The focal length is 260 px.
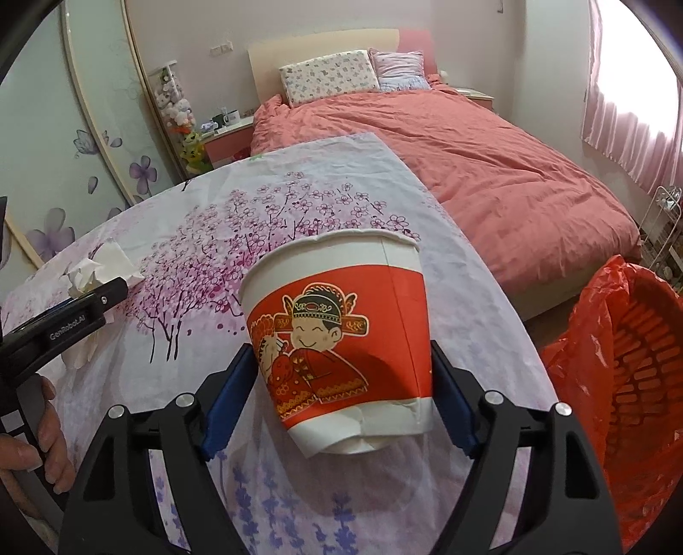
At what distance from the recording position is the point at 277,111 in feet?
4.543

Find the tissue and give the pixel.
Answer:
(97,264)

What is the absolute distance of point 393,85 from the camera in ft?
4.941

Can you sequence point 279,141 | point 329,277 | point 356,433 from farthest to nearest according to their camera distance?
point 279,141
point 329,277
point 356,433

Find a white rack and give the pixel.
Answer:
(661,222)

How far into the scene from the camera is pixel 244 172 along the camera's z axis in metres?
0.292

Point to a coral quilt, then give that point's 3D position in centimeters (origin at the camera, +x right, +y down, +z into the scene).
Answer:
(491, 170), at (49.5, -35.6, 71.9)

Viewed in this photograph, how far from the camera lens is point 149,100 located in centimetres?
127.2

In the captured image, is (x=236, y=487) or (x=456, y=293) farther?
(x=456, y=293)

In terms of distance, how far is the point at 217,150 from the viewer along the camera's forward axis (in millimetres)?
1588

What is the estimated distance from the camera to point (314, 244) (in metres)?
0.103

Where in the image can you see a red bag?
(631,384)

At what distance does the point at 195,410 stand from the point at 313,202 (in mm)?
193

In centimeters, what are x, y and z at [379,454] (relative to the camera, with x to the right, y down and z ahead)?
(1.6, 7.7, 9.6)

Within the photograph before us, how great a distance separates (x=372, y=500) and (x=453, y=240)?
6.45 inches

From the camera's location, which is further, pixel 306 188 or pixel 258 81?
pixel 258 81

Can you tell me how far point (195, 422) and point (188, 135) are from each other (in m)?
2.188

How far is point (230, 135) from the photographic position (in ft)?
4.985

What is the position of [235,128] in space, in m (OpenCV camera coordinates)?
(-0.732, -1.034, 1.497)

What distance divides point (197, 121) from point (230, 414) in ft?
7.619

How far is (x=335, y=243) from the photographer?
10.3 centimetres
